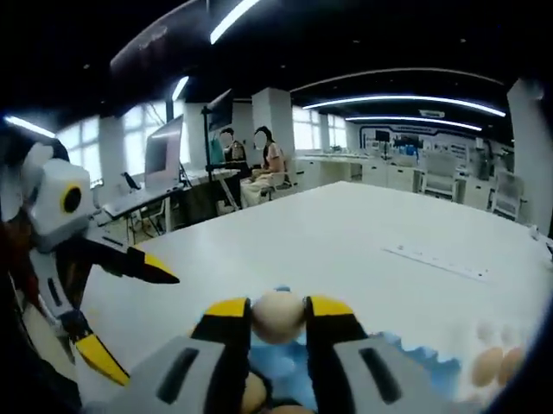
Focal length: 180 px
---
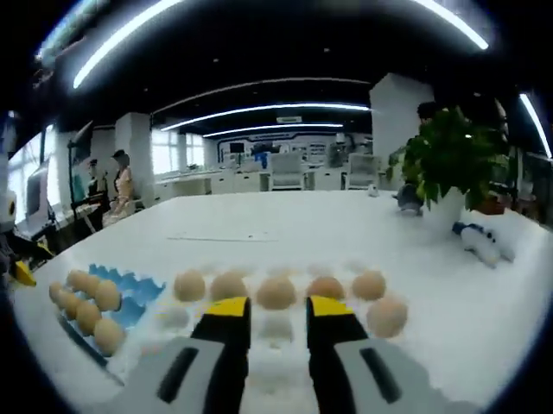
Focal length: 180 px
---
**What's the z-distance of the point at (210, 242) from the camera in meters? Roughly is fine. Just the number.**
0.4

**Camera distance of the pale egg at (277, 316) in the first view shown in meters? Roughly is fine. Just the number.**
0.1

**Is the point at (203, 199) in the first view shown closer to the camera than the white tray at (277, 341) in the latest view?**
Nope

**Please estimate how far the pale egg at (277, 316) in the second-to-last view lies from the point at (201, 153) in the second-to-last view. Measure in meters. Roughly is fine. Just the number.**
4.6

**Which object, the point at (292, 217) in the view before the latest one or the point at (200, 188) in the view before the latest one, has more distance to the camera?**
point at (200, 188) in the view before the latest one

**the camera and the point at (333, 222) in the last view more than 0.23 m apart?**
Yep

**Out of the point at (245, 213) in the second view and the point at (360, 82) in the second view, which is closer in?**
point at (245, 213) in the second view

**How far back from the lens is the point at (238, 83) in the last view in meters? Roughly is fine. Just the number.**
3.1

